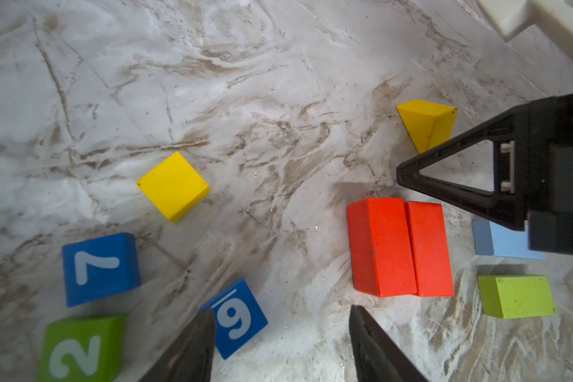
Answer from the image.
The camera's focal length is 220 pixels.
[request] Please indicate whether the blue cube located at (100, 263) is to the left or right of the robot's gripper in the image.
[reply] left
[request] Horizontally, is the gripper to the left or right of the yellow cube located at (174, 185) in the frame?
[reply] right
[request] For moving the green cube located at (83, 343) to the blue cube located at (100, 263), state the direction in the image: up or down.
[reply] up
[request] To get the yellow cube located at (174, 185) over to the green cube located at (83, 343), would it have to go right or left in the image?
[reply] left
[request] In the image, does the yellow cube located at (174, 185) appear up or down from the blue cube located at (100, 263)?
[reply] up
[request] Would the fingertips move past the blue cube located at (100, 263) with the gripper advancing 4.5 cm? (yes/no)
[reply] Yes
